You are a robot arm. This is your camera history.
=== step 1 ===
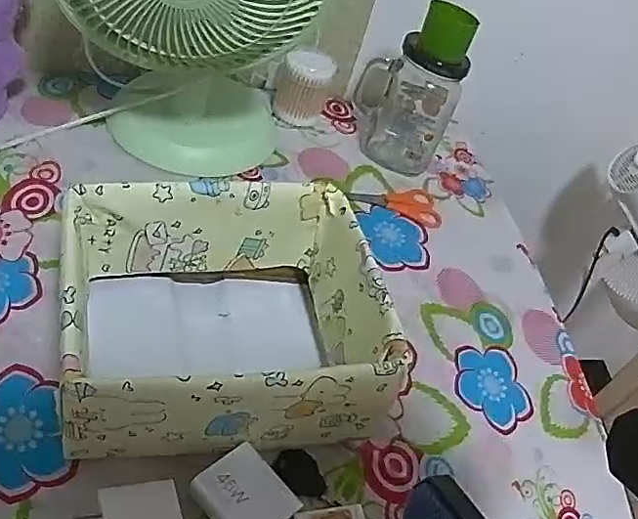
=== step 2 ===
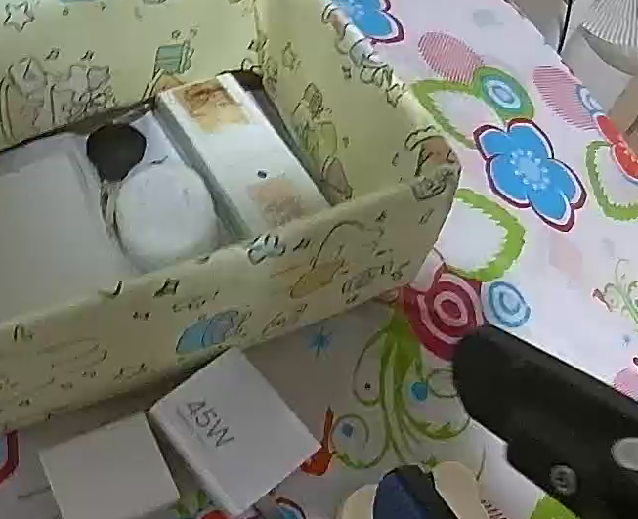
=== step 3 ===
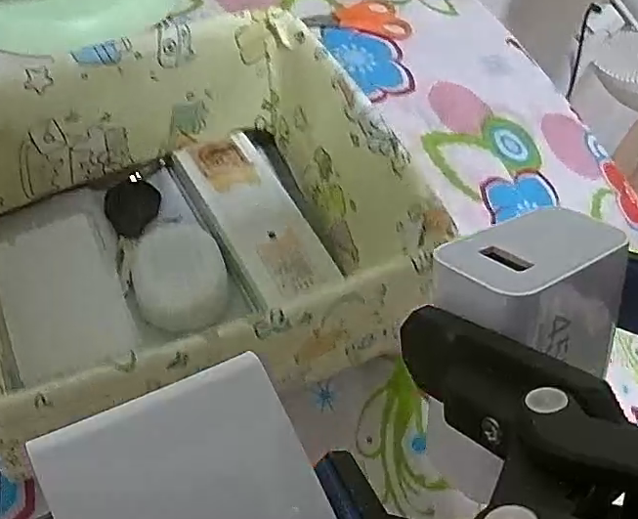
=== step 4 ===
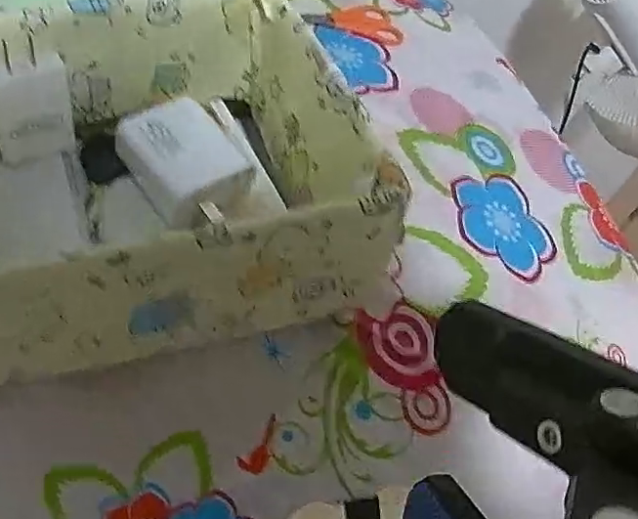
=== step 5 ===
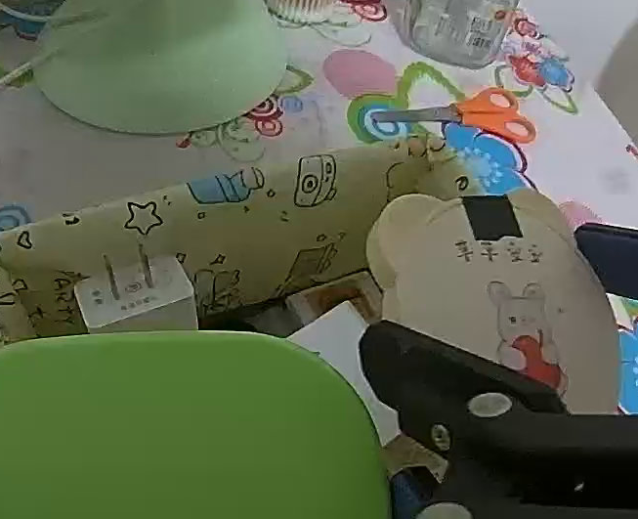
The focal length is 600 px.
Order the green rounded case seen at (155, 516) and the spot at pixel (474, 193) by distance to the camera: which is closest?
green rounded case seen at (155, 516)

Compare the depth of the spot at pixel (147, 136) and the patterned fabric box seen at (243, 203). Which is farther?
spot at pixel (147, 136)

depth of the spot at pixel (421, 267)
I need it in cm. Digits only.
14.4

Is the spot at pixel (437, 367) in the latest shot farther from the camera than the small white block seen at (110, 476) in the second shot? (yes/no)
No

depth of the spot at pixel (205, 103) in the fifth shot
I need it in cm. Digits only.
35.7

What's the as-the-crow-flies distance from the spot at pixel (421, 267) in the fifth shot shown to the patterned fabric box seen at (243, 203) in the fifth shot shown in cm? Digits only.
9.2

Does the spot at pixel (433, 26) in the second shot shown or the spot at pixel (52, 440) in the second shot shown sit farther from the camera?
spot at pixel (433, 26) in the second shot shown

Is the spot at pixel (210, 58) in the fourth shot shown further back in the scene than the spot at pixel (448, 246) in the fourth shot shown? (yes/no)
No

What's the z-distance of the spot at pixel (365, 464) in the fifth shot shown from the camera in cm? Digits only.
11.0

